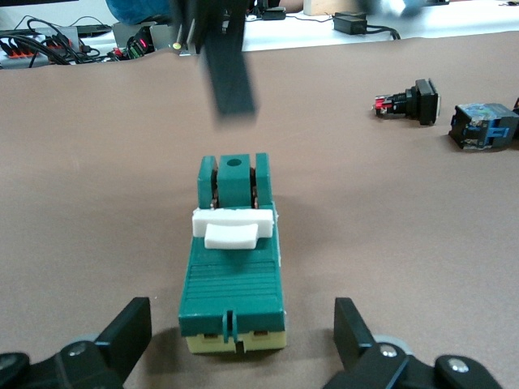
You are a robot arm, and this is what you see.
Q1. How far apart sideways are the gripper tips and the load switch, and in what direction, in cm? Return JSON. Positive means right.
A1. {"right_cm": -0.3}

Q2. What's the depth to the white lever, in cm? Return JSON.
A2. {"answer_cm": 15.4}

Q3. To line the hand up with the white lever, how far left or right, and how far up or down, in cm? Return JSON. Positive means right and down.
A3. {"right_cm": -0.5, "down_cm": -4.9}

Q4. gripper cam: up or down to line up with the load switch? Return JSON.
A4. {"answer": "up"}

